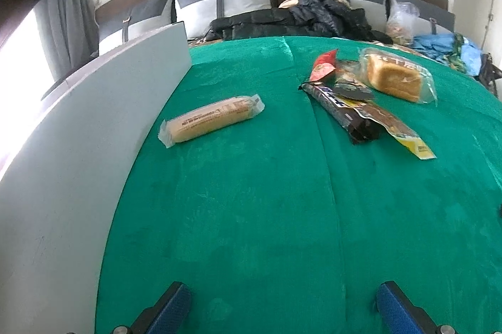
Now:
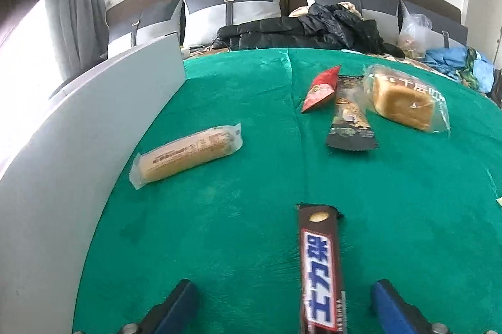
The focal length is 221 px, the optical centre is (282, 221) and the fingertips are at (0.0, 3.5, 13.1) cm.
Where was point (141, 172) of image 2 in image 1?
[171, 133]
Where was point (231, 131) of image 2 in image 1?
[252, 99]
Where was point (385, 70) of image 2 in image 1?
[378, 51]
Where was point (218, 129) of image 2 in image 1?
[239, 97]
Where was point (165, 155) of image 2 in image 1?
[194, 118]
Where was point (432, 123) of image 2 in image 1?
[421, 95]
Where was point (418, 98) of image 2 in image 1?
[408, 73]
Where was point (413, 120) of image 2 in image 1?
[404, 93]
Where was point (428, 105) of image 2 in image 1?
[416, 79]
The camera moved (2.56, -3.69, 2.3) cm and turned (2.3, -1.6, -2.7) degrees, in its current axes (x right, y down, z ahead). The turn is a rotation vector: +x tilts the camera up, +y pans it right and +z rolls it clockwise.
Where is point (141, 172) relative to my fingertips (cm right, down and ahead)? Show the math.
Same point in image 1: (171, 133)
Lens distortion: too large to triangulate
Estimated depth ~ 15.4 cm
Right of the camera ~ -11.8 cm
Down from the camera ~ -4.0 cm
Offset = (right, down, depth) - fingertips = (-11.8, -4.0, 15.4) - (0.0, 3.5, 13.1) = (-11.8, -7.5, 2.3) cm
Between the fingers? no
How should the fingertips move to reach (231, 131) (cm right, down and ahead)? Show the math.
Same point in image 1: (252, 99)
Lens distortion: significant, but it mostly cancels in the depth
With the camera's turn undone = (252, 99) rotated by (-2.3, 1.6, 2.7) degrees = (264, 110)
Shift in x = 264 - 231 = 33 px
Pixels from centre = 264 - 282 = -18 px
Depth = (focal length * move right - pixels from centre * move ahead) / shift = (221 * 2.56 - (-18) * 2.3) / 33 = (565.76 - (-41.4)) / 33 = 607.16 / 33 = 18.4 cm
Right of the camera ~ -4.6 cm
Down from the camera ~ -8.1 cm
Offset = (right, down, depth) - fingertips = (-4.6, -8.1, 18.4) - (0.0, 3.5, 13.1) = (-4.6, -11.6, 5.3) cm
Between the fingers? no
